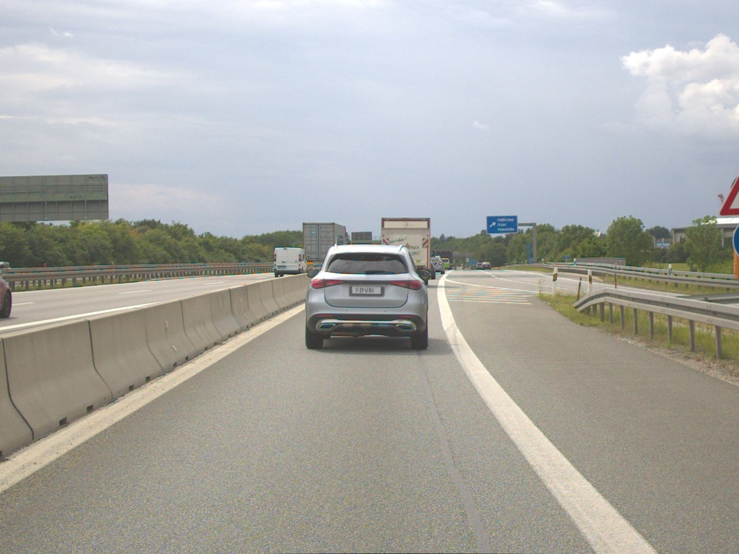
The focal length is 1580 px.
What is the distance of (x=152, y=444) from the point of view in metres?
12.5

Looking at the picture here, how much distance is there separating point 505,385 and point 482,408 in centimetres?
261

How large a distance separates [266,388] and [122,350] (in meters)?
1.61

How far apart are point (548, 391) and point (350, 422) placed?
3.79 meters

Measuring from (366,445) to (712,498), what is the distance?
344 cm

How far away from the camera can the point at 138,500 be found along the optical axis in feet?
31.1

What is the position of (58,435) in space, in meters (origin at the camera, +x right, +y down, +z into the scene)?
(-2.51, 1.27, 12.82)

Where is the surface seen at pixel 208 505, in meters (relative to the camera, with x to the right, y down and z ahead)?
(-0.95, 1.34, 9.36)

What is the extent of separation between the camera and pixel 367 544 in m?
8.15

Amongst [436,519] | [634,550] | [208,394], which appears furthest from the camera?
[208,394]

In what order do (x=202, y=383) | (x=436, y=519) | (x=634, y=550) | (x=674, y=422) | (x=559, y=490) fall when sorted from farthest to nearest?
1. (x=202, y=383)
2. (x=674, y=422)
3. (x=559, y=490)
4. (x=436, y=519)
5. (x=634, y=550)

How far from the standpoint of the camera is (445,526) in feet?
28.4

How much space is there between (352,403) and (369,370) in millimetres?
4194

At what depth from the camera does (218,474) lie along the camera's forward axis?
1068 centimetres

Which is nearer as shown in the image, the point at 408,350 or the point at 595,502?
the point at 595,502

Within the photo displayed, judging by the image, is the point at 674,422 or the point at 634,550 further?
the point at 674,422

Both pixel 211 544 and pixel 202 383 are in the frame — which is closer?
pixel 211 544

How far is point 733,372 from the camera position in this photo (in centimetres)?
2011

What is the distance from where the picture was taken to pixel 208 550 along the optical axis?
313 inches

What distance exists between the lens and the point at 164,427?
44.3 feet

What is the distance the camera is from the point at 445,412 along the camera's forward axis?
15.0 metres

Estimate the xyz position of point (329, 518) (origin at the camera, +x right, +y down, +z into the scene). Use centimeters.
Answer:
(-23, 136, 896)

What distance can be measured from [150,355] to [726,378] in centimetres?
685
